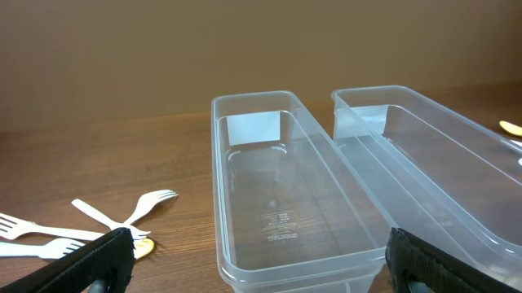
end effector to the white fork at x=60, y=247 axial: 14 centimetres
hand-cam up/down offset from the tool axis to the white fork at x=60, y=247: down 15 centimetres
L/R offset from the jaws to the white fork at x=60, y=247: left 22 centimetres
